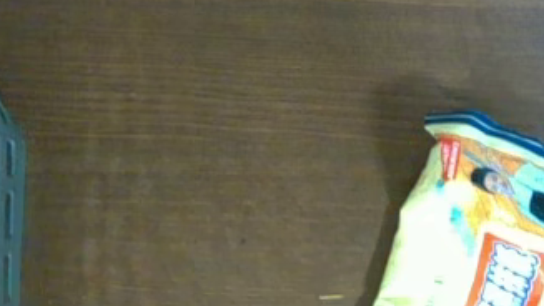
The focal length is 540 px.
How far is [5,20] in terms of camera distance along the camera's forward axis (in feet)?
1.288

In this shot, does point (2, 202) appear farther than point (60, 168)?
No

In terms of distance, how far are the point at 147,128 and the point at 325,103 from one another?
0.127m

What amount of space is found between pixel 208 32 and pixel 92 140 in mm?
112

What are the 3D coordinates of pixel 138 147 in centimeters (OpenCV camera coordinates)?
(-9.2, -0.4, 38.3)

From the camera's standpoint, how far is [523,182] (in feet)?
1.077

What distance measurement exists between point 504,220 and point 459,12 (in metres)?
0.159

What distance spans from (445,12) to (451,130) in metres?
0.102

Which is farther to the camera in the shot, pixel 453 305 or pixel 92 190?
pixel 92 190

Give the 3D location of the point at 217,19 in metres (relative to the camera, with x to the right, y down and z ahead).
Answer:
(-0.039, -0.096, 0.393)

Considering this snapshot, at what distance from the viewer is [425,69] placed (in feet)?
1.275

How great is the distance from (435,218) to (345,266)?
7.2 centimetres

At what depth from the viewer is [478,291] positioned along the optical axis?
0.337 m

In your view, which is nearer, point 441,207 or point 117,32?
point 441,207

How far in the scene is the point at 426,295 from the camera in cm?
34.4

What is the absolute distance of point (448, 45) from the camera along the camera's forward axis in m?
0.390

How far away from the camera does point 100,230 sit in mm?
377

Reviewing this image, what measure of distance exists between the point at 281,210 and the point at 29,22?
0.223 m

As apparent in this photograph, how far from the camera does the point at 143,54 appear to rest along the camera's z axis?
390mm

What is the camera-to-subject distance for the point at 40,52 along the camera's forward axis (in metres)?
0.390

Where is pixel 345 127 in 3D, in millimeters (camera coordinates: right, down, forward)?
(53, -18, 384)
